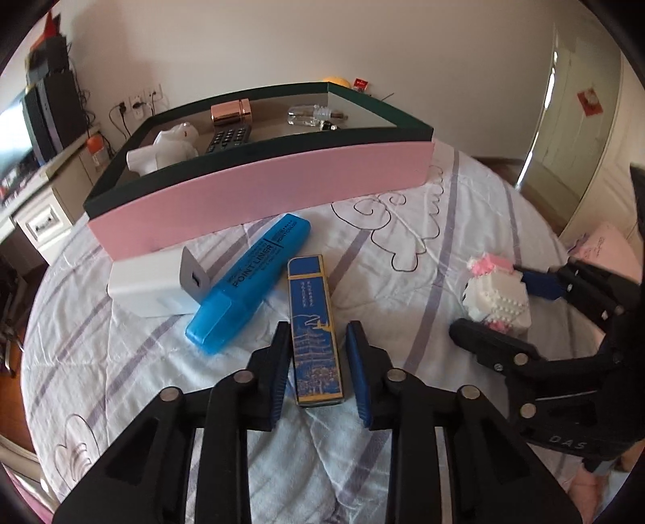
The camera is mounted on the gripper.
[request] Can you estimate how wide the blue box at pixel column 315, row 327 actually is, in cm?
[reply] 1.8cm
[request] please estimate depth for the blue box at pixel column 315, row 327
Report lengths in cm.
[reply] 10.7cm
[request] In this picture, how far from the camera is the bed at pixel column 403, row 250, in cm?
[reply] 15.5cm
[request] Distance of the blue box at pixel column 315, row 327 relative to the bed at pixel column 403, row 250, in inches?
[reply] 3.3in
